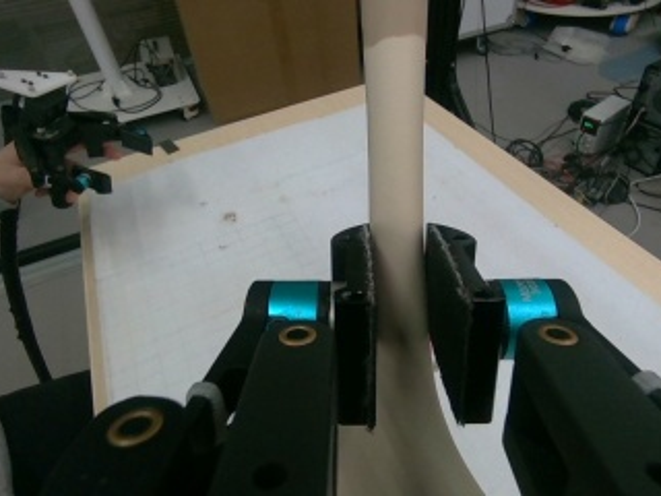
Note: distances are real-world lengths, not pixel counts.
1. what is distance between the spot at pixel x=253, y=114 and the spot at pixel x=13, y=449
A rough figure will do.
197 cm
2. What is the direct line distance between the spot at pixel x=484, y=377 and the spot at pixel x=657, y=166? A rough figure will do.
176 cm
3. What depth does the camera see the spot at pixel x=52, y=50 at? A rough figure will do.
252 cm
